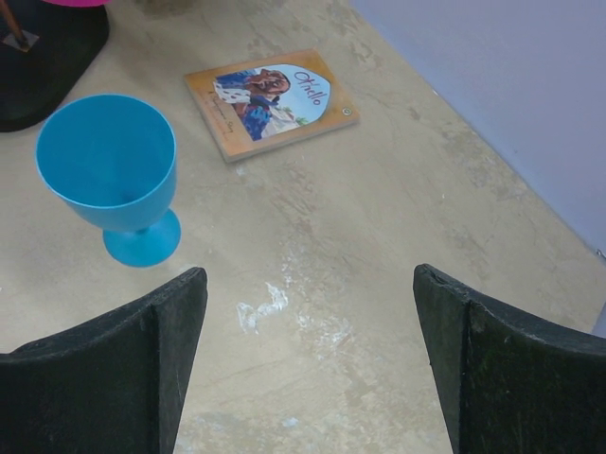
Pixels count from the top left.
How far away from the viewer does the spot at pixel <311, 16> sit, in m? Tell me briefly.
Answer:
From the lens, the spot at pixel <311, 16> is about 0.565m away.
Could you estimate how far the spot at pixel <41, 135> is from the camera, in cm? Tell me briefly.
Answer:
Relative to the camera, the spot at pixel <41, 135> sits at a depth of 22.6cm.
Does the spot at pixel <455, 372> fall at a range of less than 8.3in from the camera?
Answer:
Yes
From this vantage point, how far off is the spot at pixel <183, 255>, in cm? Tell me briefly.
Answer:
Seen from the camera, the spot at pixel <183, 255> lies at a depth of 39.0cm.
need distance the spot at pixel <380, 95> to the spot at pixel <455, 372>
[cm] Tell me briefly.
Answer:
The spot at pixel <380, 95> and the spot at pixel <455, 372> are 51.2cm apart.
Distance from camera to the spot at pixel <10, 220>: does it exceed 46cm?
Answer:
No
